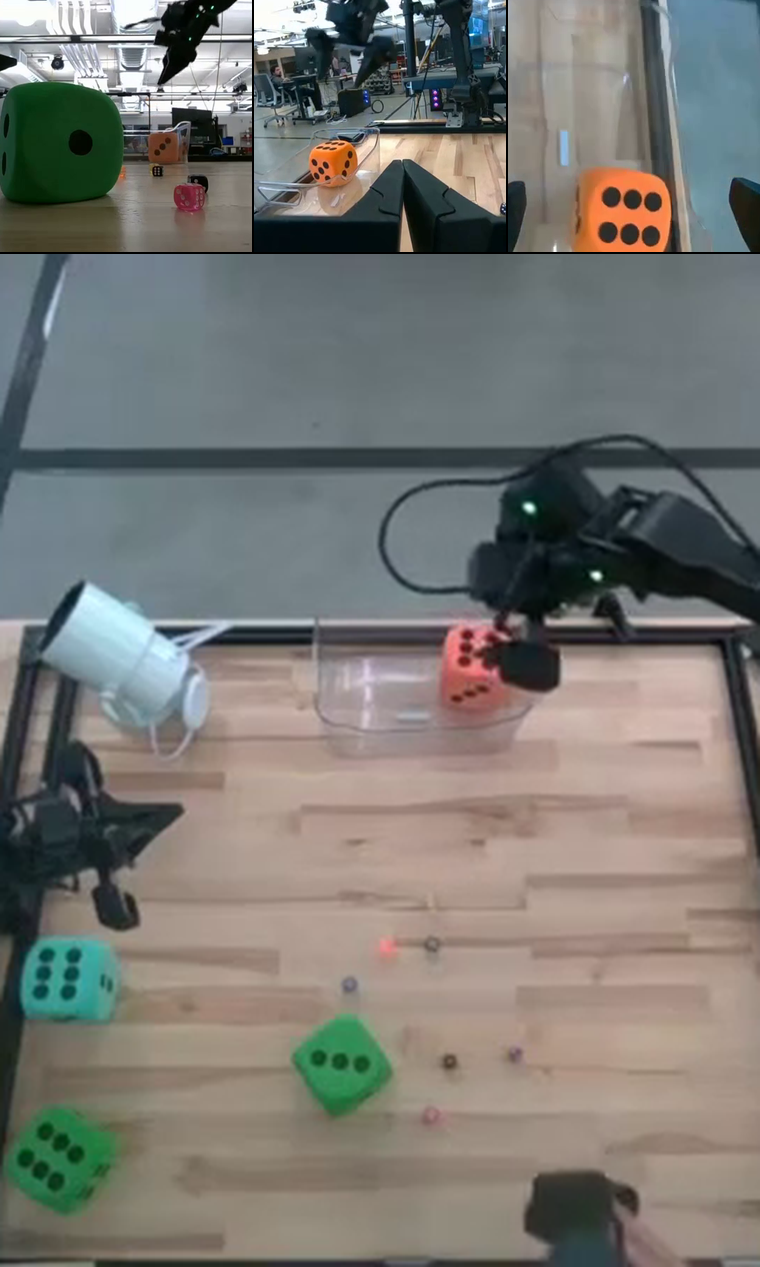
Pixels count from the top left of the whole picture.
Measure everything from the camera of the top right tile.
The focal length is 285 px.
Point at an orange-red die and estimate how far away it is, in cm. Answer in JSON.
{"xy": [620, 222], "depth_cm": 23.7}
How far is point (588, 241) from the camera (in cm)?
23.2
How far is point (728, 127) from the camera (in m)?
1.419
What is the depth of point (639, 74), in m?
0.371
